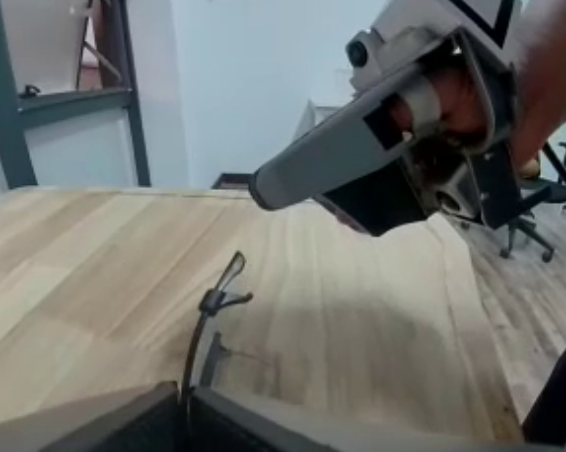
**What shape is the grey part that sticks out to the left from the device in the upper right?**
It is long and straight with a rounded end.

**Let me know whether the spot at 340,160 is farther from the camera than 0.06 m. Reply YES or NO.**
YES

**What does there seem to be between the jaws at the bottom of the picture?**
A thin, dark, cable-like strip

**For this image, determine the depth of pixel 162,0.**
I'd estimate 1.26 m.

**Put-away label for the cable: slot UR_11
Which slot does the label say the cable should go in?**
The label says it should go in slot UR_11.

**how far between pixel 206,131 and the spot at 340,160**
Looks like 2.01 m.

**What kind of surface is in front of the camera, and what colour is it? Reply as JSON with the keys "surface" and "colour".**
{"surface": "wooden tabletop", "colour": "light brown"}

